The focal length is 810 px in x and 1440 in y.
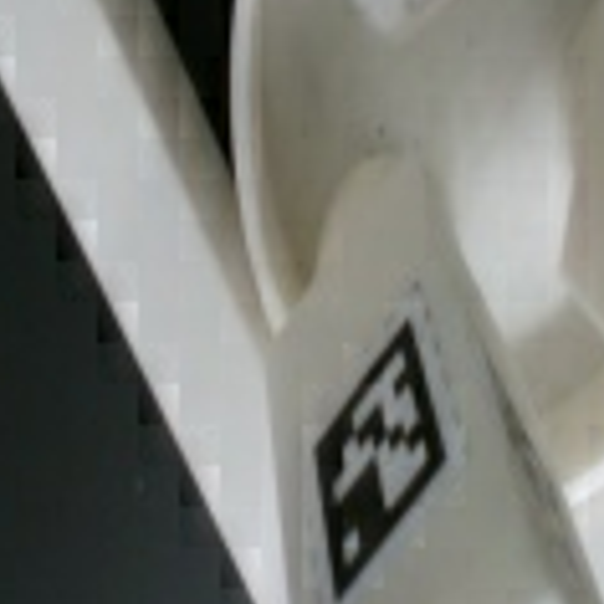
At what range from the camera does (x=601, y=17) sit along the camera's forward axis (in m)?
0.14

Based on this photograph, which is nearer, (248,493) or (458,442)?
(458,442)

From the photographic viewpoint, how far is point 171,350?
0.529 ft

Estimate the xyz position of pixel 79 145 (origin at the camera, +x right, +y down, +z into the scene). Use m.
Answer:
(-0.041, -0.016, 0.154)

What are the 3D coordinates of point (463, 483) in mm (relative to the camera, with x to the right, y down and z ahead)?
(21, 13, 104)

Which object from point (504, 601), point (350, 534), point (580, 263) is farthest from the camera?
point (580, 263)

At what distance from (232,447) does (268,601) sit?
0.02m

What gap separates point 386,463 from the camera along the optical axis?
11.6cm

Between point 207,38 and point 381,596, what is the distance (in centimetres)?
9.5

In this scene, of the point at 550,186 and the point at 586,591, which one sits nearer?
the point at 586,591

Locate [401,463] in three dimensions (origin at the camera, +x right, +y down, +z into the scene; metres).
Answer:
(0.014, 0.013, 0.114)

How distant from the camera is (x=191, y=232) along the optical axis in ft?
0.51

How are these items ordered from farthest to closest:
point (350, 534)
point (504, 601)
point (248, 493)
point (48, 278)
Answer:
point (48, 278) → point (248, 493) → point (350, 534) → point (504, 601)

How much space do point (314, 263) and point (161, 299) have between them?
0.03 metres

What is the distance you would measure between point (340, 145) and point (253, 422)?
0.04 m

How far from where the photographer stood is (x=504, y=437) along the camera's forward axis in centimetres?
10.3

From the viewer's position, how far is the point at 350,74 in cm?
17.0

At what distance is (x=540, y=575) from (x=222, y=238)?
8.6cm

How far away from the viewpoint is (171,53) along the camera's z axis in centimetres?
17.5

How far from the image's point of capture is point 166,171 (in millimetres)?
154

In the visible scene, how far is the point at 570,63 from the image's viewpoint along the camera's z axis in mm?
167

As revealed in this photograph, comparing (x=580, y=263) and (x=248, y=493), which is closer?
(x=580, y=263)

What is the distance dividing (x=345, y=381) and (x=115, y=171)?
53 mm
